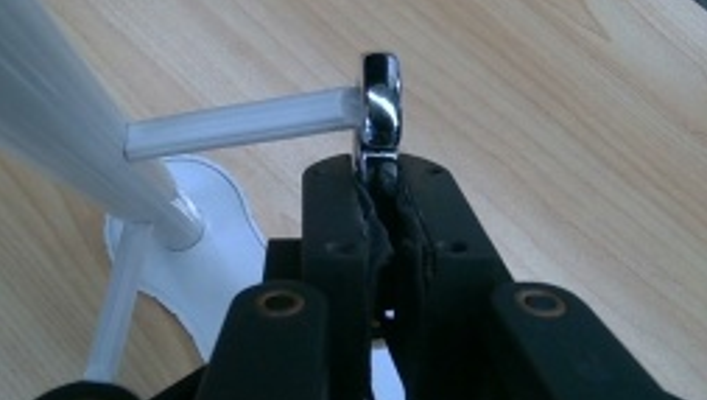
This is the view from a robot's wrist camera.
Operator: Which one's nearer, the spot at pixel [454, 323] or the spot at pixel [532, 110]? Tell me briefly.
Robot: The spot at pixel [454, 323] sits closer.
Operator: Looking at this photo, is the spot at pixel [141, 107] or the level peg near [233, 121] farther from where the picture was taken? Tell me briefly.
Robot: The spot at pixel [141, 107] sits farther back.
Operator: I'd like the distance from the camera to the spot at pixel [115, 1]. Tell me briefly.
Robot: It's 0.268 meters away.
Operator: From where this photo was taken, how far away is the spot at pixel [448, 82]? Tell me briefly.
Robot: Roughly 0.278 meters.
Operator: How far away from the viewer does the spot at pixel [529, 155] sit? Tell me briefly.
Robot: Approximately 0.275 meters.
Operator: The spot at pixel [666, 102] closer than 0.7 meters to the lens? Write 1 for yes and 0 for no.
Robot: 1
